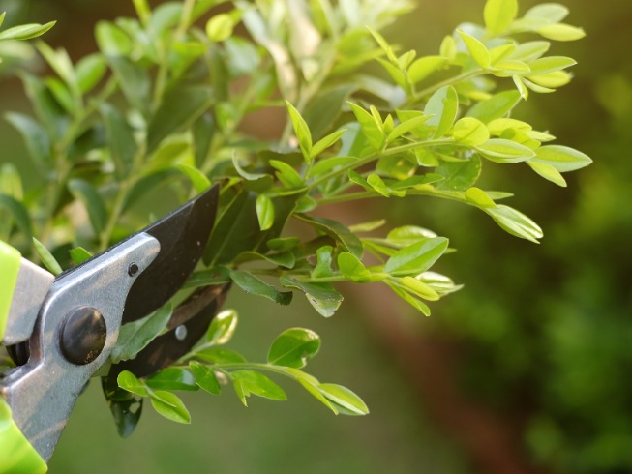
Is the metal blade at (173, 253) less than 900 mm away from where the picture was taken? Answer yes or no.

Yes.

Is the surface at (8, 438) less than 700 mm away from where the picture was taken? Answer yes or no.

Yes.

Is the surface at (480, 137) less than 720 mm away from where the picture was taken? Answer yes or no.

Yes.

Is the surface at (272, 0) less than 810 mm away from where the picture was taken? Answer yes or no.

Yes.

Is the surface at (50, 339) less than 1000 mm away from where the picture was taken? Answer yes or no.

Yes.

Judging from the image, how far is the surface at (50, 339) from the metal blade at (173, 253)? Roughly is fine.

Approx. 0.05 m.

